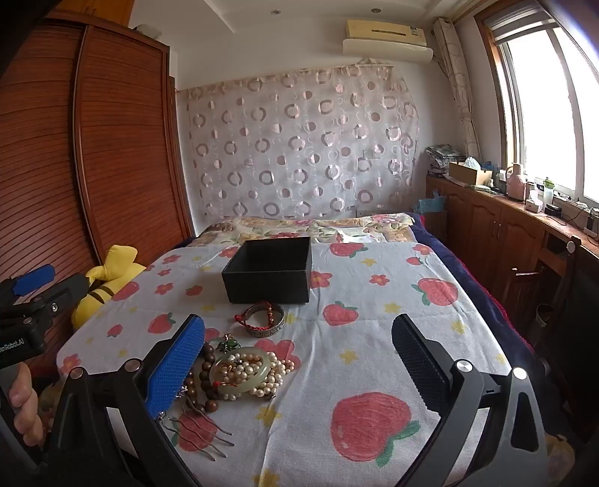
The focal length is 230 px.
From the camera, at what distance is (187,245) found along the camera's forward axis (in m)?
1.25

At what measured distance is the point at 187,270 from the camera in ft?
1.53

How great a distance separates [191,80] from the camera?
5.620ft

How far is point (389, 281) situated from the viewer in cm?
36.4

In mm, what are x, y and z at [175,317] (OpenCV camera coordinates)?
(-196, 104, 320)

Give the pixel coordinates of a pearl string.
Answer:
(240, 371)

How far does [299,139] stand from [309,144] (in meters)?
0.10

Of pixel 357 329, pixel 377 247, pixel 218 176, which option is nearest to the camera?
pixel 357 329

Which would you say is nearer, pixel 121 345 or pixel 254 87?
pixel 121 345

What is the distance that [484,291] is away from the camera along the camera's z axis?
63.2 cm

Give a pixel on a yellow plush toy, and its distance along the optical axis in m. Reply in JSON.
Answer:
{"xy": [101, 289], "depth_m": 0.558}

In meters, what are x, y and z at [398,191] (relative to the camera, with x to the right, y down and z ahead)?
(0.961, -0.589, 2.035)

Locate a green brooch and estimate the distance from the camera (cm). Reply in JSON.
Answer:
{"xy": [227, 343], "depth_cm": 26.1}

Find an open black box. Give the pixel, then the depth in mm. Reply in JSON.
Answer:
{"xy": [270, 272], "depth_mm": 318}

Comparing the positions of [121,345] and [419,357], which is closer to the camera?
[419,357]

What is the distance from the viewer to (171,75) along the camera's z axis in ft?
5.24

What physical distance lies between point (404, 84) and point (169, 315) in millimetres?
2440

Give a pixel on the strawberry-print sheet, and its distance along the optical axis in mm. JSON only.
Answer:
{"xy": [374, 337], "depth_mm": 259}

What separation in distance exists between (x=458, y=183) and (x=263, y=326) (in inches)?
72.52

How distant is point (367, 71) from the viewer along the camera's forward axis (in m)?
1.58

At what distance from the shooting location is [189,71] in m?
1.66

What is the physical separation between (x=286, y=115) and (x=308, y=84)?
0.38 m
